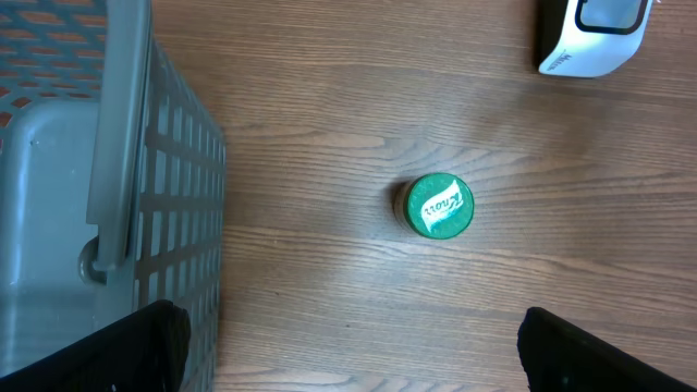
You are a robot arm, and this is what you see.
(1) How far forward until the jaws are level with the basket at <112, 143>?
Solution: Approx. 7.1 cm.
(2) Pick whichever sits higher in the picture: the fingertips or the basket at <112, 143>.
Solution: The basket at <112, 143> is higher in the picture.
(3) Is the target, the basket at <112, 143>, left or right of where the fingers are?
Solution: Looks like left.
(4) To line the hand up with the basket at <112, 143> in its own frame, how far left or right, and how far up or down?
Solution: Shift 9.9 cm left and 2.7 cm up.
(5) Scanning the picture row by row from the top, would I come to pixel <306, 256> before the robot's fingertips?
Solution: Yes.
